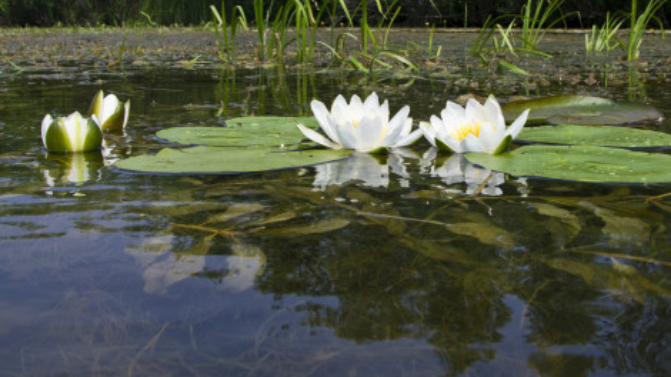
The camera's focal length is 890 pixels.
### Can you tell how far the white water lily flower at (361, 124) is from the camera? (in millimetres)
about 803 millimetres

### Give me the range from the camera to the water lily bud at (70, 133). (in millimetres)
about 820 millimetres

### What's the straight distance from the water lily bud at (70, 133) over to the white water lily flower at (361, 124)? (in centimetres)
about 27.1 centimetres

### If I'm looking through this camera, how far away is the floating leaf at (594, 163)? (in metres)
about 0.754 metres

